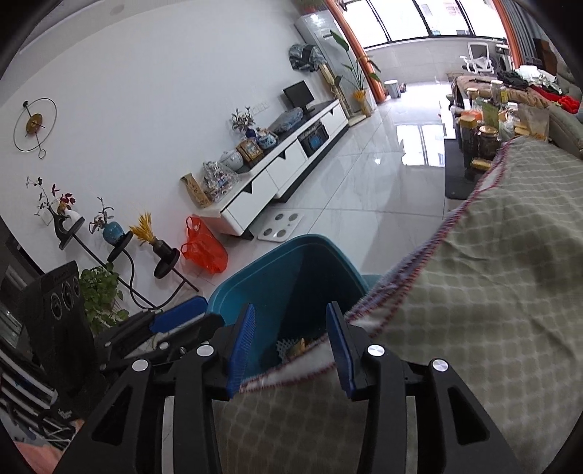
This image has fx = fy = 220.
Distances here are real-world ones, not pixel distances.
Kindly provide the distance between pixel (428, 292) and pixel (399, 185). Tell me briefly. Roughly 56.9 inches in a straight line.
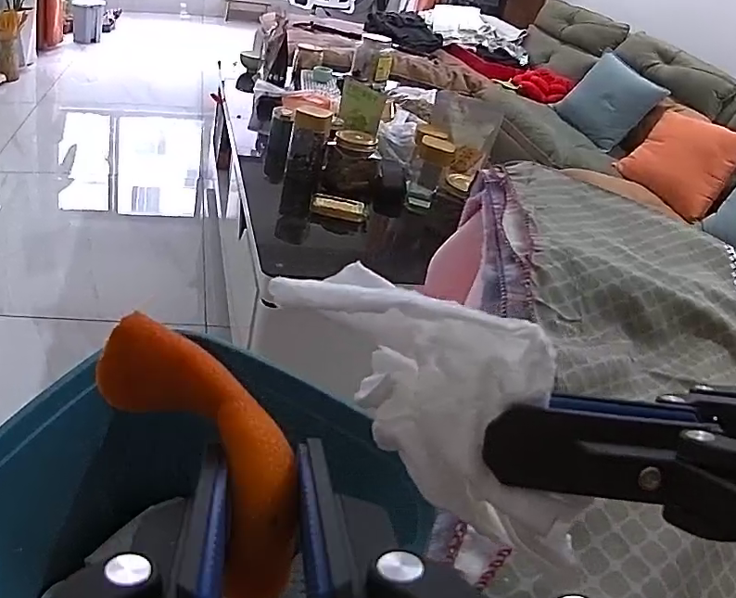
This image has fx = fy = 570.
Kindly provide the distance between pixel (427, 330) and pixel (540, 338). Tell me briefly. Roughly 1.2 inches in a straight line.
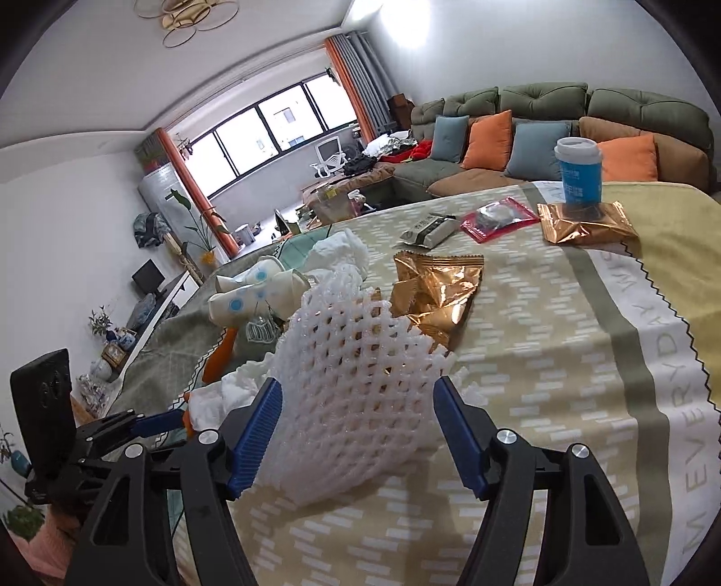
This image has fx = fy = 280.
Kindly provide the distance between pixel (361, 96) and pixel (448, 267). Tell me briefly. Roughly 149.1 inches in a straight line.
